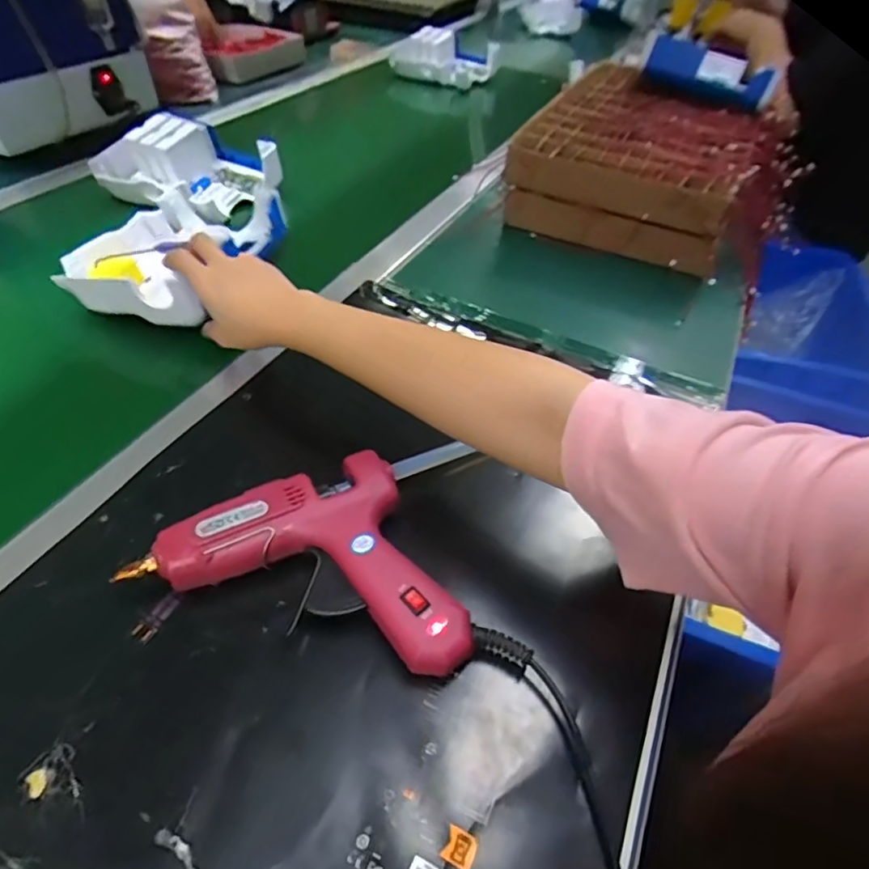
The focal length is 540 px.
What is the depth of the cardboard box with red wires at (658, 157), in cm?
71.7
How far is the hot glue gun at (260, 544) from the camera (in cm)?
33.7
